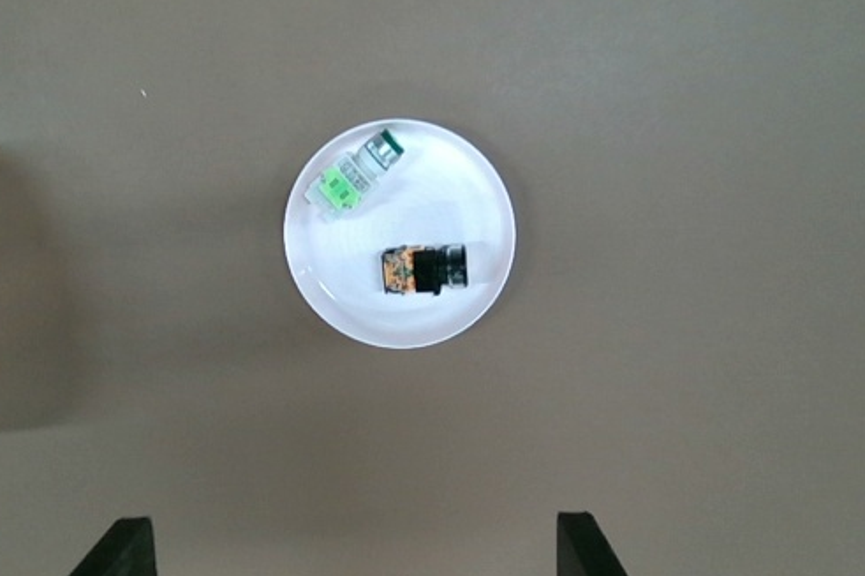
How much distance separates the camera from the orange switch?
53.6 cm.

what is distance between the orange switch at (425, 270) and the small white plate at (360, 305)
7.1 cm.

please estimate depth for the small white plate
57.2 cm.

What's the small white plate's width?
18.6 cm.

